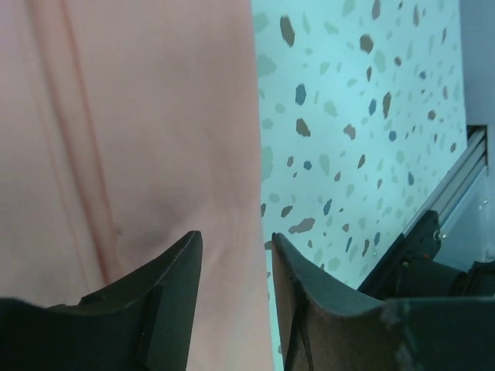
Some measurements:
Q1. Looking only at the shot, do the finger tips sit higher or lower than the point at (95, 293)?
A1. higher

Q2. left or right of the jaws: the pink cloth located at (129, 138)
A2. left

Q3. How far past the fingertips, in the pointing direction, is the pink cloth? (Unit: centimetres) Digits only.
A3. 4.7

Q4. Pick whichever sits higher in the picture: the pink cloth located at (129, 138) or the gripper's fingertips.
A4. the pink cloth located at (129, 138)

